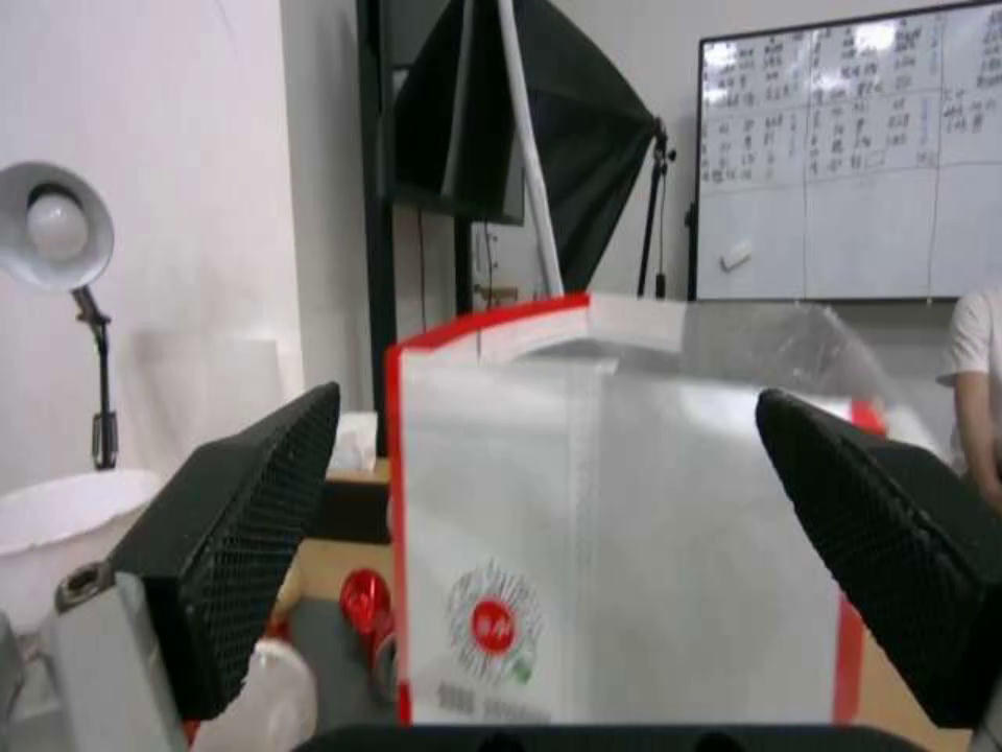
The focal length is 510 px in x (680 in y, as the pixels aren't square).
Q1. Does the round red logo @ (491, 627) surpass 2 inches in width?
A1. No.

Q2. What's the distance from my viewpoint to the round red logo @ (491, 627)? A rough figure will do.
A2. 9 inches.

